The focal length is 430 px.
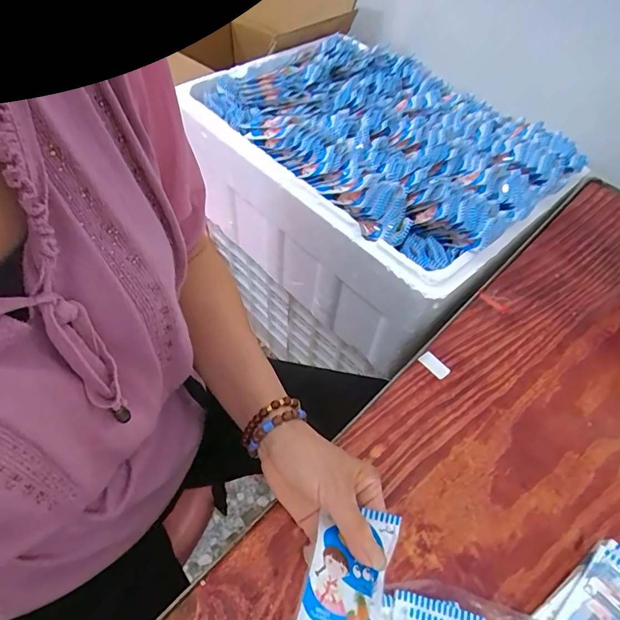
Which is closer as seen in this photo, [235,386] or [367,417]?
[235,386]

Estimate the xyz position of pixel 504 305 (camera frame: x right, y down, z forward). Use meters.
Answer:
(0.233, -0.005, 0.513)

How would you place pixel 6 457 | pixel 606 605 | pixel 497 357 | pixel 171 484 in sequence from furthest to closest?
1. pixel 497 357
2. pixel 171 484
3. pixel 606 605
4. pixel 6 457

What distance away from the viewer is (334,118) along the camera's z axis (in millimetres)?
652

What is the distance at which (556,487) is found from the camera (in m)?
0.399

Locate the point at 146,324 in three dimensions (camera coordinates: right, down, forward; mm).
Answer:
(-104, 9, 273)

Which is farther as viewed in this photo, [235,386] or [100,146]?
[235,386]

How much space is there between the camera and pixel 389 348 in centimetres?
60.7

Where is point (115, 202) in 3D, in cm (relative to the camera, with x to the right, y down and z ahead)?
(-10.9, -6.1, 24.1)

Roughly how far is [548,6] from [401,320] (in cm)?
79.9

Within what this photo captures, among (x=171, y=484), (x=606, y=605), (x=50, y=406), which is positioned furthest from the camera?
(x=171, y=484)

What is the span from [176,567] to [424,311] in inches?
16.30

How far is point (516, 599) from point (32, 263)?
0.422 m

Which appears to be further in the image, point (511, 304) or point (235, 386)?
point (511, 304)

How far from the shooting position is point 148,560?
0.484 metres

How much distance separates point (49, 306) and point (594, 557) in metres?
0.434

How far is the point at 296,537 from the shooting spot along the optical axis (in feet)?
1.198

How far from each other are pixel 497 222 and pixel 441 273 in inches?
3.99

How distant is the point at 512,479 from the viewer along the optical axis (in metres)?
0.400

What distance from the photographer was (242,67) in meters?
0.760

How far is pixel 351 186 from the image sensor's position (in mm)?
565

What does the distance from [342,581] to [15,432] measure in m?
0.215

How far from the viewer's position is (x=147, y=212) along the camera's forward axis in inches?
10.56
